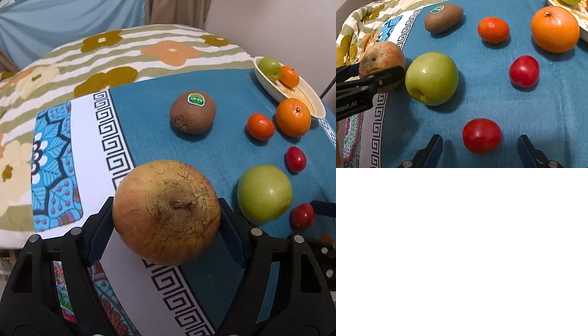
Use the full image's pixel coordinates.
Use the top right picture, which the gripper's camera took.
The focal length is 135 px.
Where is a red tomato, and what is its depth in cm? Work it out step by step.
Location: (481, 135)
Edges: (462, 140), (500, 130)
Apparent size = sqrt((500 - 462)^2 + (140 - 130)^2) = 39 px
Physical size ≈ 3.3 cm
Distance = focal length * physical size / apparent size = 135 * 3.3 / 39 = 11.4 cm
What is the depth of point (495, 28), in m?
0.135
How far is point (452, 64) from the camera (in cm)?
12.2
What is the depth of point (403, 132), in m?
0.146
